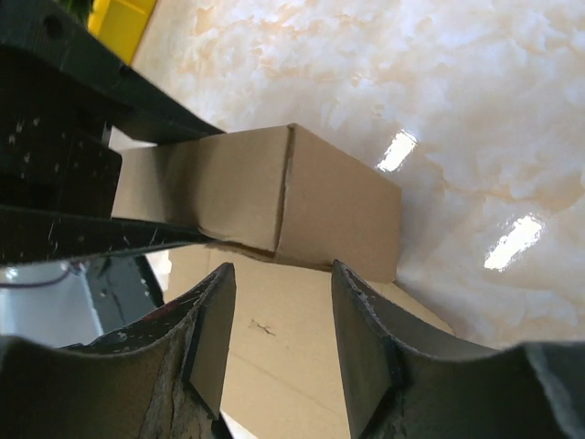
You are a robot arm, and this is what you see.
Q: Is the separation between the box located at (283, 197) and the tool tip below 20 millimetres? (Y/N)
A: N.
